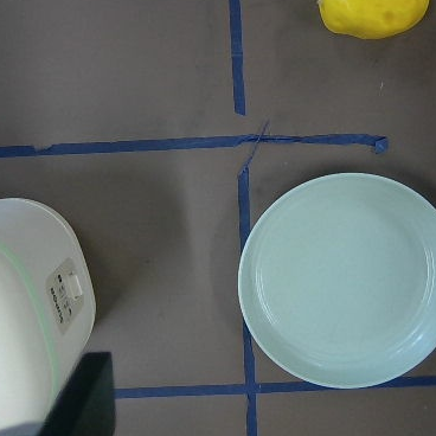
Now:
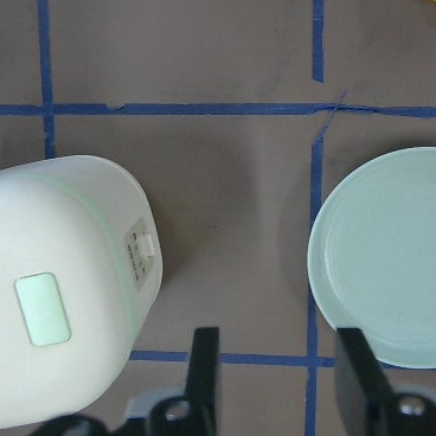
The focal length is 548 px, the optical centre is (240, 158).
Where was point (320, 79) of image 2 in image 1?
[242, 113]
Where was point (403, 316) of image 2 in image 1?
[335, 338]
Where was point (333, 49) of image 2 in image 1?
[252, 83]
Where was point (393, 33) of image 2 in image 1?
[309, 66]
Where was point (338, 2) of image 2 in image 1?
[254, 39]
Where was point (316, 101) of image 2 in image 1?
[240, 133]
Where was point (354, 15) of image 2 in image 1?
[271, 50]
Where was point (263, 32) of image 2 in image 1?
[184, 69]
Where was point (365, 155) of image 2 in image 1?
[289, 183]
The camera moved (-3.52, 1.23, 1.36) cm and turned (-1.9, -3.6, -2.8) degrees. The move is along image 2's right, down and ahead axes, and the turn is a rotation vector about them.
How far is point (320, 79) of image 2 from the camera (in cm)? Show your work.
Match in image 1: (242, 113)
Lens distortion: small
Without the rotation = (242, 113) rotated by (1.9, 3.6, 2.8) degrees = (279, 96)
Shift in x = 279 - 320 = -41 px
Pixels from centre = 279 - 240 = 39 px
Depth = (focal length * move right - pixels from centre * move ahead) / shift = (548 * (-3.52) - 39 * 1.36) / (-41) = (-1928.96 - 53.04) / (-41) = -1982 / (-41) = 48.3 cm
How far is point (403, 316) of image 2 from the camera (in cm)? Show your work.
Match in image 1: (335, 338)
Lens distortion: small
Without the rotation = (335, 338) rotated by (1.9, 3.6, 2.8) degrees = (361, 325)
Shift in x = 361 - 403 = -42 px
Pixels from centre = 361 - 240 = 121 px
Depth = (focal length * move right - pixels from centre * move ahead) / shift = (548 * (-3.52) - 121 * 1.36) / (-42) = (-1928.96 - 164.56) / (-42) = -2093.52 / (-42) = 49.8 cm
